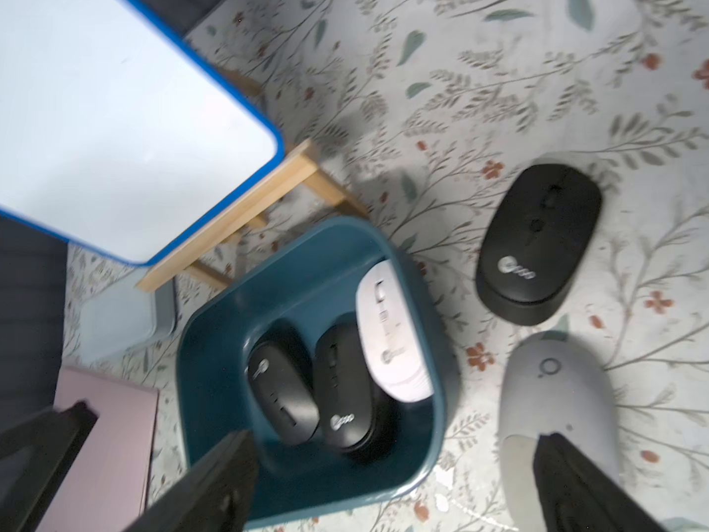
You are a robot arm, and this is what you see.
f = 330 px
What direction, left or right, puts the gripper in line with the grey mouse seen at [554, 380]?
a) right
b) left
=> a
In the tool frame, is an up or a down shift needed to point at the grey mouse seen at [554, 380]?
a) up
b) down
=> b
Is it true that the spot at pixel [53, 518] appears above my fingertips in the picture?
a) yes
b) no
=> b
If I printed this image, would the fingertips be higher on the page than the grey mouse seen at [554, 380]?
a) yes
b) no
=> b
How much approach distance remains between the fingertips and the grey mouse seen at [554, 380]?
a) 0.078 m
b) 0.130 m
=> a
